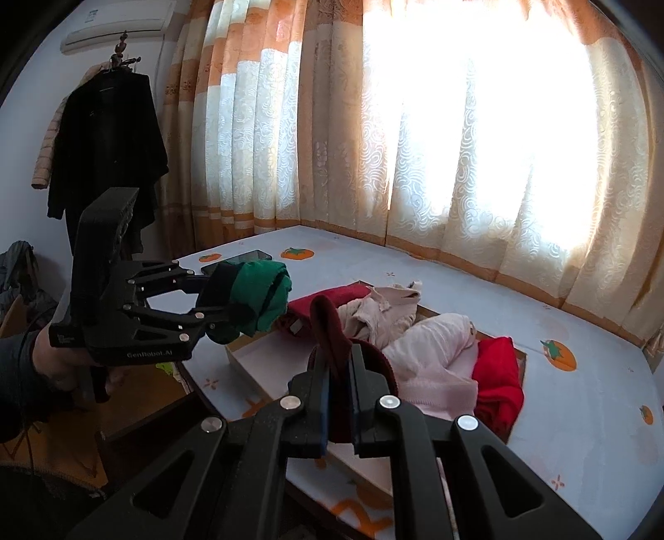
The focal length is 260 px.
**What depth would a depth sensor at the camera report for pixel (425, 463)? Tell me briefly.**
Around 47 millimetres.

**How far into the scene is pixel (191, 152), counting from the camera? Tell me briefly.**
That's 1073 millimetres.

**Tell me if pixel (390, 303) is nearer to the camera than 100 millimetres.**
no

